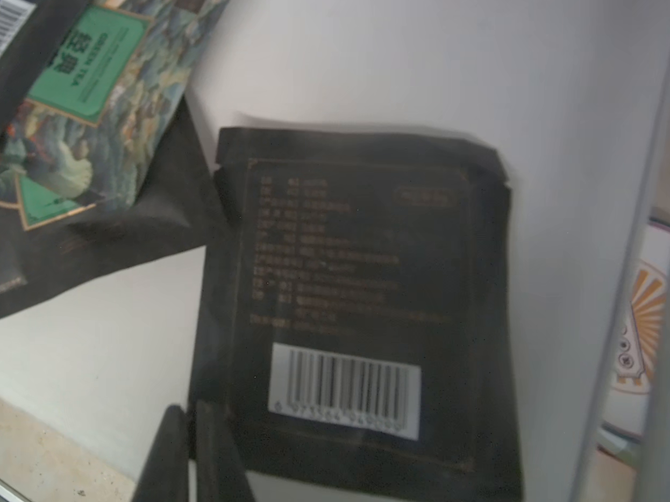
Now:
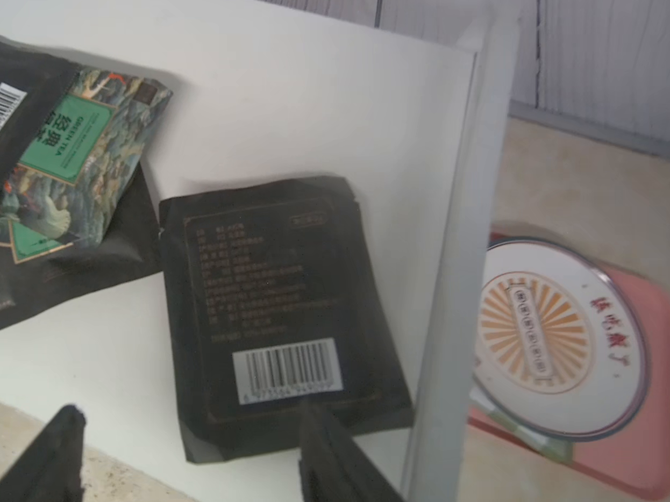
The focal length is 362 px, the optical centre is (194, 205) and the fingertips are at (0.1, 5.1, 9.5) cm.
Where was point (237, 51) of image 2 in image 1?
out of view
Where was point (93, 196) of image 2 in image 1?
[123, 141]
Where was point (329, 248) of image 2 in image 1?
[447, 244]
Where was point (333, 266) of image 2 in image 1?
[446, 271]
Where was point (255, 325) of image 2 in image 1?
[312, 318]
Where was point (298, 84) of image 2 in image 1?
out of view
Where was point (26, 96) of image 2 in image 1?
[35, 10]
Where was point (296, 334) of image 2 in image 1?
[366, 346]
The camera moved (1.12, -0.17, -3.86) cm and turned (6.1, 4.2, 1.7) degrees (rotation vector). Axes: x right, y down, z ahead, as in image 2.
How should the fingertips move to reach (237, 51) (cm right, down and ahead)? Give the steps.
Match in image 1: out of view, so can't triangulate
Depth ~ 17.3 cm
Right of the camera ~ 2.1 cm
Down from the camera ~ -6.9 cm
Offset = (right, down, depth) - fingertips = (2.1, -6.9, 17.3) - (0.1, 5.1, 9.5) = (2.0, -12.0, 7.8) cm
Between the fingers? no
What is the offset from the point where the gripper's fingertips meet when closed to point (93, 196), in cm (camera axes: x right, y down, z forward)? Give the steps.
Match in image 1: (123, 141)
Lens distortion: small, but non-square pixels can throw off triangulation
Depth ~ 14.4 cm
Right of the camera = (x - centre x) * depth / focal length = (93 - 194) * 14.4 / 362 = -4.0 cm
Down from the camera = (y - centre y) * depth / focal length = (196 - 205) * 14.4 / 362 = -0.4 cm
Offset = (right, down, depth) - fingertips = (-4.0, -0.4, 14.4) - (0.1, 5.1, 9.5) = (-4.1, -5.5, 4.9) cm
Between the fingers? no
